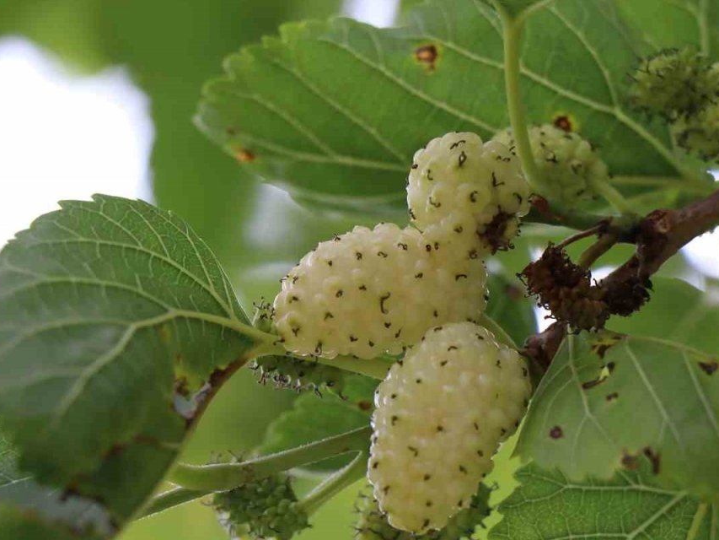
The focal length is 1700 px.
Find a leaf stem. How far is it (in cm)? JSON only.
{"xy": [266, 462], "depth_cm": 19.4}
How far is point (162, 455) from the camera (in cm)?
16.6
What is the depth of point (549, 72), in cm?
24.2
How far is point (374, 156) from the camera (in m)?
0.250
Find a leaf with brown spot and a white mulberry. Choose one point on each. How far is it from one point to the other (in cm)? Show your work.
Leaf with brown spot: pixel (650, 407), depth ≈ 17.4 cm
White mulberry: pixel (442, 423), depth ≈ 17.7 cm
Offset across the image ≈ 2.1 cm
Depth offset = 17.7 − 17.4 = 0.3 cm
Total distance = √(offset across the image² + depth offset²) = √(2.1² + 0.3²) = 2.1 cm
